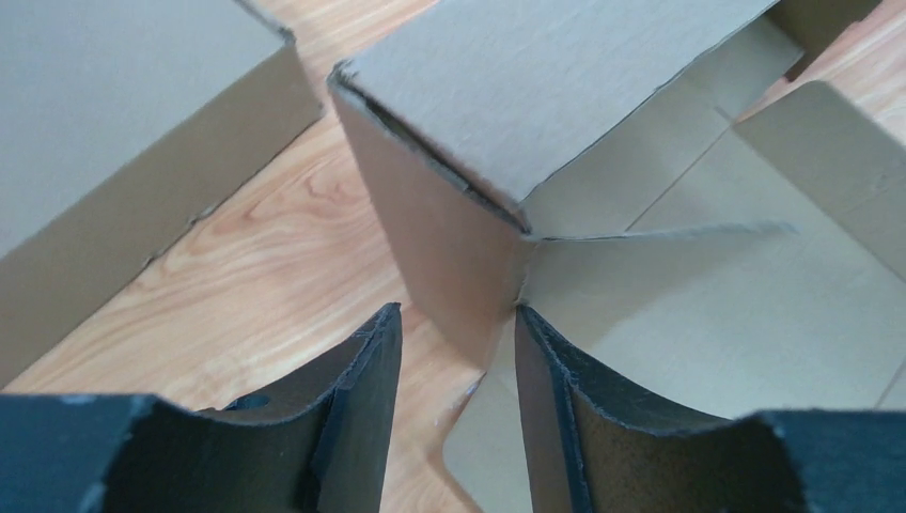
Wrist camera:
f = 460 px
### Lateral offset, tool tip to the carton @ (x=690, y=230)?
Something like 15.2 centimetres right.

### Relative to the TCP, is the cardboard @ (x=158, y=98) off to the right?
no

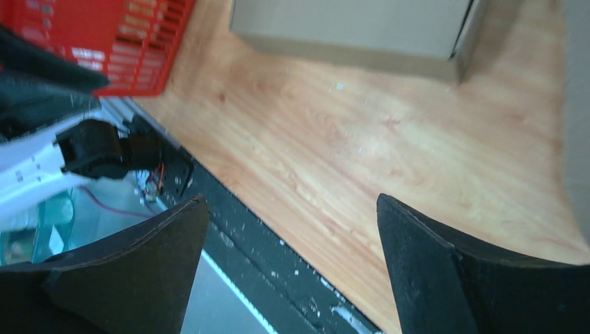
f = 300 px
### Lateral offset, tool tip to the basket @ (x=117, y=36)?
Something like 24.1 centimetres left.

### Relative to the TCP, is the cardboard @ (x=400, y=36) off to the right?
yes

